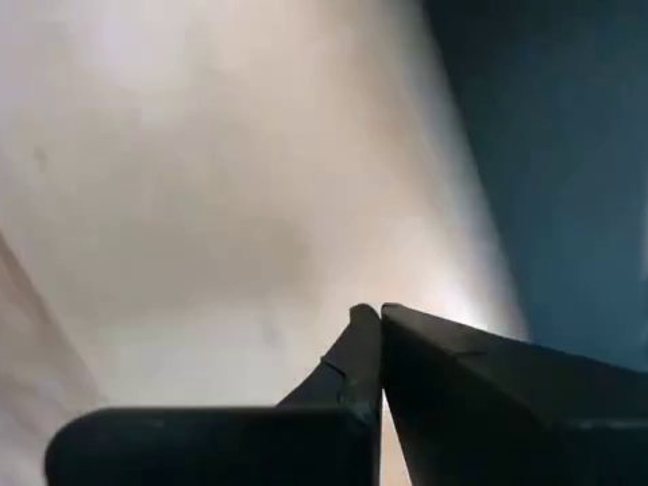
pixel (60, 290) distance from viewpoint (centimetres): 8.2
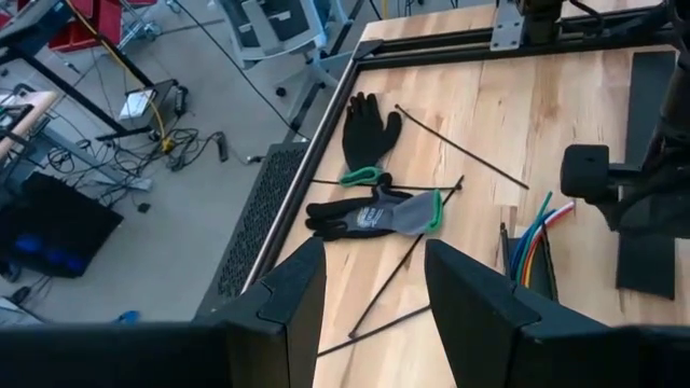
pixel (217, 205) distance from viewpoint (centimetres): 205.6
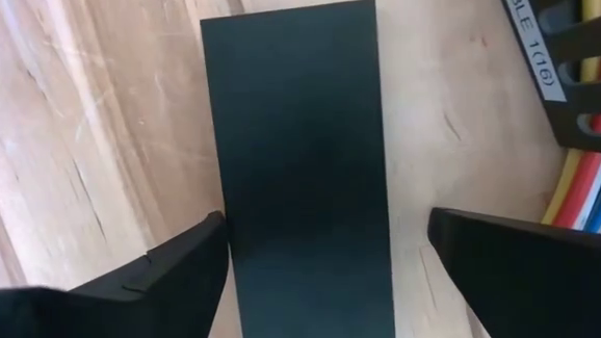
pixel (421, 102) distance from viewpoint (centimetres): 9.8
